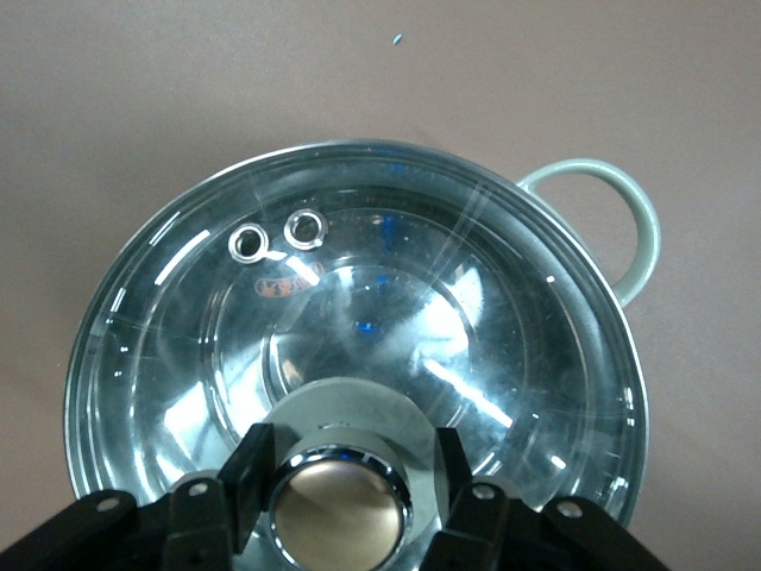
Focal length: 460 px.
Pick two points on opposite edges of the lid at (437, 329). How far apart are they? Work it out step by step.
Physical size: about 22.1 cm
Endpoints: (86, 315), (630, 337)
Size in the image = sqrt((630 - 86)^2 + (337 - 315)^2) = 544 px
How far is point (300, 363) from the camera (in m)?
0.27
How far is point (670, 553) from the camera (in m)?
0.35
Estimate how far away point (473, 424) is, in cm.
25.9
